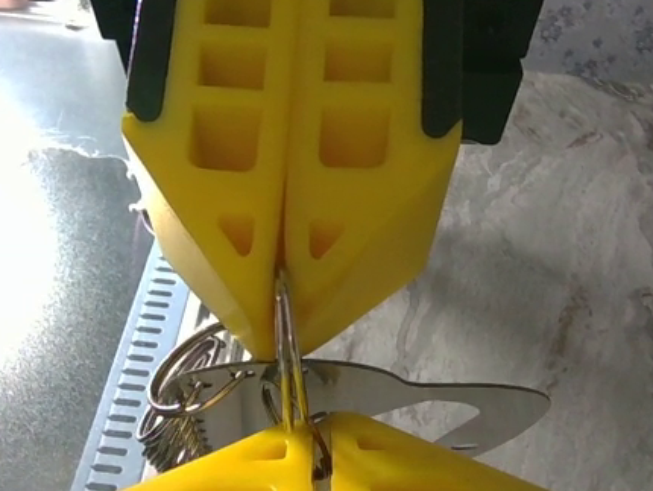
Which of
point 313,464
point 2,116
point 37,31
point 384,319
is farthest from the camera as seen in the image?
point 37,31

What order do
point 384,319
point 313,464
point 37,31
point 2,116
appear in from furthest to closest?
point 37,31 > point 2,116 > point 384,319 > point 313,464

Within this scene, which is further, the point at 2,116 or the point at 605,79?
the point at 605,79

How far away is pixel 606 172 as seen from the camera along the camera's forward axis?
574 millimetres

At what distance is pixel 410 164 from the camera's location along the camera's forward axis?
0.085 meters

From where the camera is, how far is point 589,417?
1.359 feet

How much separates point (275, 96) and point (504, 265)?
435 millimetres

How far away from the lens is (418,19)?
9.1cm

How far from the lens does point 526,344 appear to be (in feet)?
1.466

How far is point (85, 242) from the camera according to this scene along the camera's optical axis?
473 mm

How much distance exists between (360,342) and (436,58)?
36.1 cm

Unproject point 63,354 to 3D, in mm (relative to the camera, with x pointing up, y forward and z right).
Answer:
(-76, 412, -184)

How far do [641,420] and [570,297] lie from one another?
103 mm

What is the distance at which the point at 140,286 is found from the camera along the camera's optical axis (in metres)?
0.451

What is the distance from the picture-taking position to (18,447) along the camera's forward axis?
371mm

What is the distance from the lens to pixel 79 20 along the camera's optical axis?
0.664 metres

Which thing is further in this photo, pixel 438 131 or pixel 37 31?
pixel 37 31

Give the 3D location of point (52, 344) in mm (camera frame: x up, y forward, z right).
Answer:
(-69, 416, -193)

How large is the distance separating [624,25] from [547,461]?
534 millimetres

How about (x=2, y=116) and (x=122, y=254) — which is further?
(x=2, y=116)

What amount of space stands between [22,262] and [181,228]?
0.430 metres

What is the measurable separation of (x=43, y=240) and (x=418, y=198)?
0.454 m

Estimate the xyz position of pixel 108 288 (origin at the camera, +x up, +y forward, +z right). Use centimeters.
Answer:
(-3.2, 44.8, -16.5)
